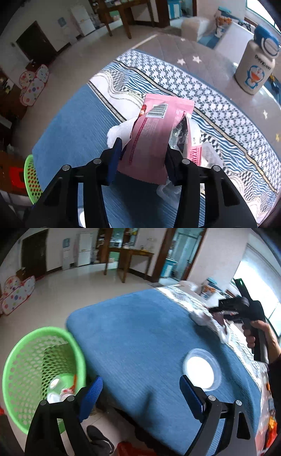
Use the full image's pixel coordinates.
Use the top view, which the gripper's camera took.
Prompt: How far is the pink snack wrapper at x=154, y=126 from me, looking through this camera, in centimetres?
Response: 12.3 cm

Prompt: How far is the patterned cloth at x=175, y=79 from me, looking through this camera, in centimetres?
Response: 21.9 cm

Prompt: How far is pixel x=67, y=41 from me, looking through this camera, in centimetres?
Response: 268.5 cm

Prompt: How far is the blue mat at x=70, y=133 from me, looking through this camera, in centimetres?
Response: 21.6 cm

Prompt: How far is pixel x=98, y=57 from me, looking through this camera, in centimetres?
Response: 165.1 cm

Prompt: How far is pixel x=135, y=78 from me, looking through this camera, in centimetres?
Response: 23.9 cm

